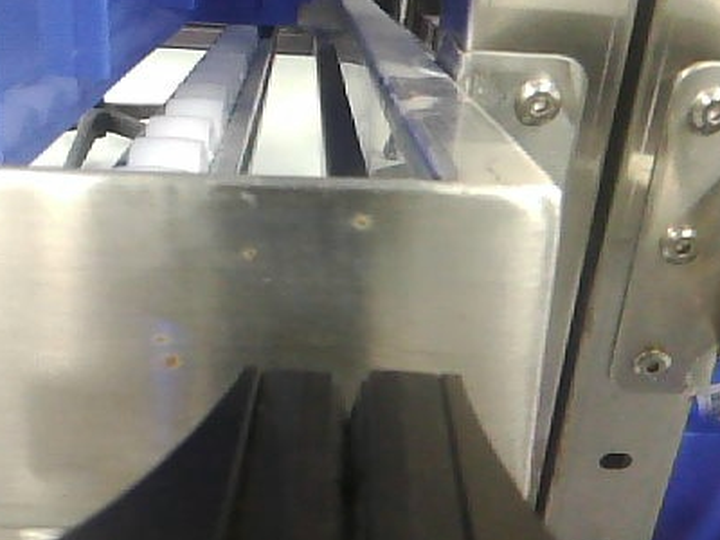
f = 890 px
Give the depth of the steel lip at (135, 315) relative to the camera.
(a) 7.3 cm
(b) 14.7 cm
(b)

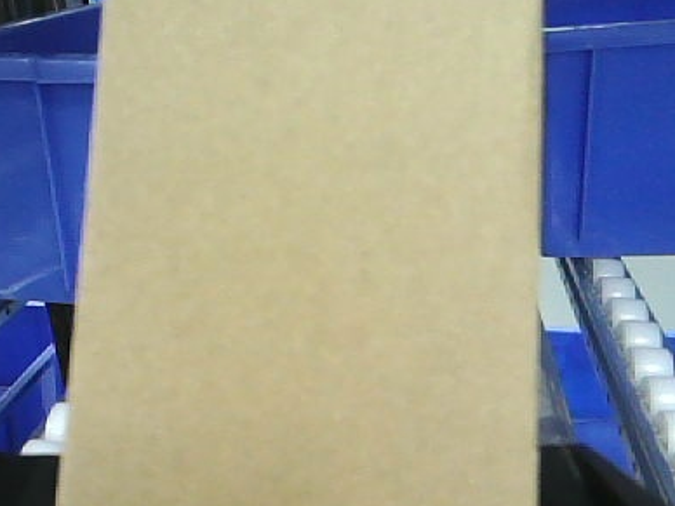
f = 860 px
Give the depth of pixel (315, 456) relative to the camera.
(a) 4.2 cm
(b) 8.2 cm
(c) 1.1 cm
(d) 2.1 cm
(b)

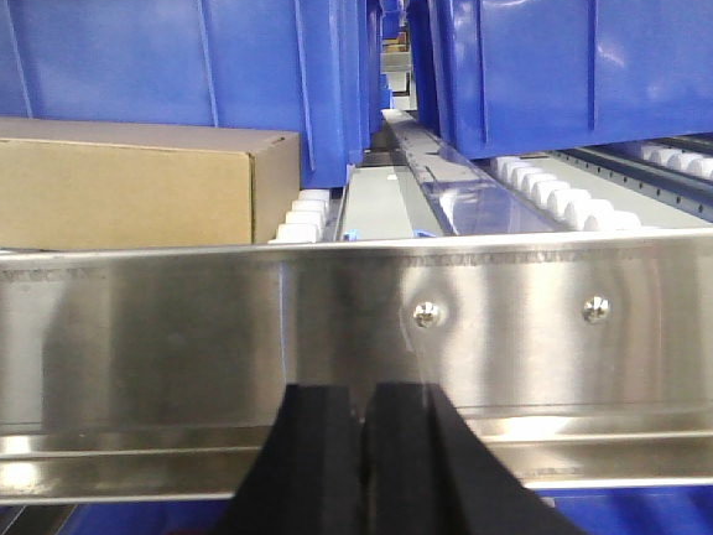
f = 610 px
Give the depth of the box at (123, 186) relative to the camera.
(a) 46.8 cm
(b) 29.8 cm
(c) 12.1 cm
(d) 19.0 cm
(b)

